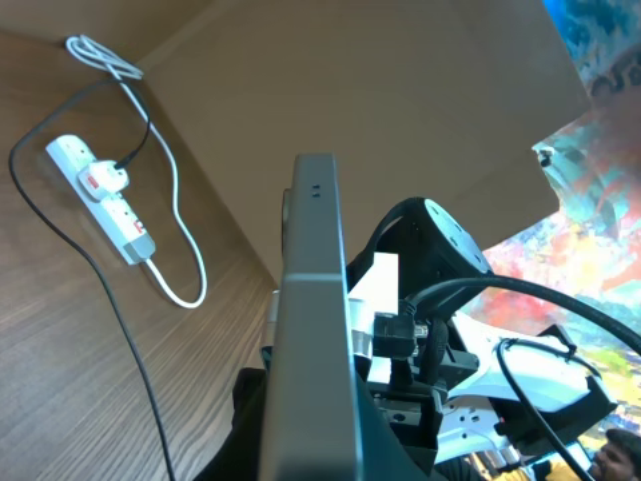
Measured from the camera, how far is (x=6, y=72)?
586 millimetres

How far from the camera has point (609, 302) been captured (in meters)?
2.399

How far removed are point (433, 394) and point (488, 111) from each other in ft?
2.734

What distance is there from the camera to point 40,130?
590 mm

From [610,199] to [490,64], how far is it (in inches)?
74.18

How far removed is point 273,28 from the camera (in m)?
0.914

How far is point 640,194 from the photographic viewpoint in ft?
7.524

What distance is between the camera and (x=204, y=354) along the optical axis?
2.202 ft

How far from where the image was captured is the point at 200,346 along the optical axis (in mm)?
672

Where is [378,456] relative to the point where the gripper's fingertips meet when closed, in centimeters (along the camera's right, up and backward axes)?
(1.2, 0.1, 3.0)

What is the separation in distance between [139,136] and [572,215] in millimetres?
2309

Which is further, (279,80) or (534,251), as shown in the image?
(534,251)

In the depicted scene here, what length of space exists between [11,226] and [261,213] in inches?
23.32

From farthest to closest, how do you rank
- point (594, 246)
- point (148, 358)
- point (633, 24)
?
point (594, 246), point (633, 24), point (148, 358)

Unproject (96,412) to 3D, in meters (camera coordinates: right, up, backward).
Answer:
(-0.239, -0.184, -0.454)

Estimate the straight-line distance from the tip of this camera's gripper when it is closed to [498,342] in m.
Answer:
0.316

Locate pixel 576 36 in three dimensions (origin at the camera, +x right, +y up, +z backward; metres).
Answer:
(1.274, 1.015, -2.166)

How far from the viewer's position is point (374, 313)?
16.2 centimetres

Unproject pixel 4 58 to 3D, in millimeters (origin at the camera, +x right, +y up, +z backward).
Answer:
(-448, 258, -598)

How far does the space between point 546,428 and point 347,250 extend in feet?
2.124

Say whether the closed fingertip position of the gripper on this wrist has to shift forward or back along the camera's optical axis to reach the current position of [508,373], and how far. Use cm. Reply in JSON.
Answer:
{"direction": "forward", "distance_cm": 27.2}

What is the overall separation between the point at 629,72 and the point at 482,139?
182.4 cm

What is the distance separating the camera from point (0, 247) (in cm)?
45.0

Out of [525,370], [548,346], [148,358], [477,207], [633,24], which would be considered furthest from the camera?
[633,24]

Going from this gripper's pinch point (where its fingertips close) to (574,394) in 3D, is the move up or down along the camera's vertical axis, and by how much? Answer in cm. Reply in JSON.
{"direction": "down", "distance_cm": 11.4}

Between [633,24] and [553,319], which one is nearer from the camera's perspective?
[633,24]

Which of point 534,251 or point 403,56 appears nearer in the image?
point 403,56
